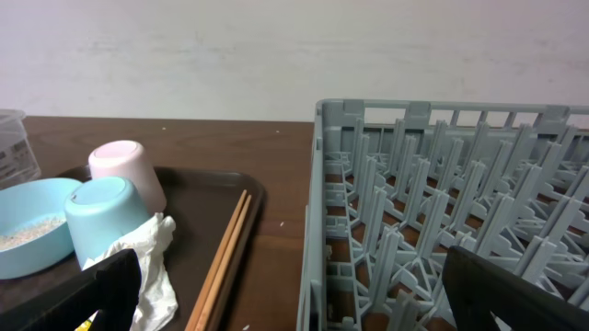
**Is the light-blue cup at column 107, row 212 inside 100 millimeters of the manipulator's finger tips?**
No

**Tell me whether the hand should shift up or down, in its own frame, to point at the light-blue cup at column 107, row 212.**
Down

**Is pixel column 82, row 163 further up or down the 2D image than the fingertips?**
Up

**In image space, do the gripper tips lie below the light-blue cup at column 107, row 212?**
Yes

